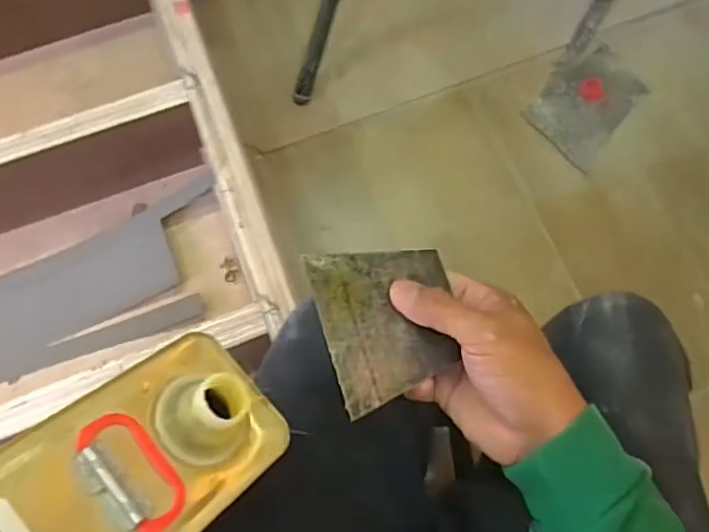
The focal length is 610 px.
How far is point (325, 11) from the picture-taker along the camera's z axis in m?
1.00

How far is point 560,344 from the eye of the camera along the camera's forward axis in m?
0.46

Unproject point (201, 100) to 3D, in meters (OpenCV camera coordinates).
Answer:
(-0.178, -0.193, 0.703)

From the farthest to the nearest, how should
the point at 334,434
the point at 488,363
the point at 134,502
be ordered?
the point at 334,434 > the point at 488,363 > the point at 134,502

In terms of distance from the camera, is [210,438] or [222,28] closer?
[210,438]

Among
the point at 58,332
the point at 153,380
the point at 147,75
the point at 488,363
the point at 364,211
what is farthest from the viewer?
the point at 364,211

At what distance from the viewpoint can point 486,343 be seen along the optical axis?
0.37 meters

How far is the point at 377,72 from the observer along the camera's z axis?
42.79 inches

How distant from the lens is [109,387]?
1.056 ft

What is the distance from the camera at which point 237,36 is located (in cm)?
114.1

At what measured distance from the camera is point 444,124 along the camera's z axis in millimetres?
1034

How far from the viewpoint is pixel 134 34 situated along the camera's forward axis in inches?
34.91

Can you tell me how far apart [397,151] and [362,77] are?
0.16m

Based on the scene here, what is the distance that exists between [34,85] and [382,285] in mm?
746

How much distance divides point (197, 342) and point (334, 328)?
81 millimetres

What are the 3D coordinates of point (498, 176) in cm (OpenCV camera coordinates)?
(23.7, -14.8, 99.7)

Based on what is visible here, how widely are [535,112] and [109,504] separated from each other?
94.5cm

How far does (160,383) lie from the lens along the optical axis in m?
0.34

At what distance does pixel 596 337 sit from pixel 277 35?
89.9 cm

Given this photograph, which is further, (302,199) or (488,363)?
(302,199)

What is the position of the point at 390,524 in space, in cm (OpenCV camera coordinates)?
(2.6, 18.6, 45.3)

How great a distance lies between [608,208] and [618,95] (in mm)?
206

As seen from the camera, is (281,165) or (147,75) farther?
(281,165)
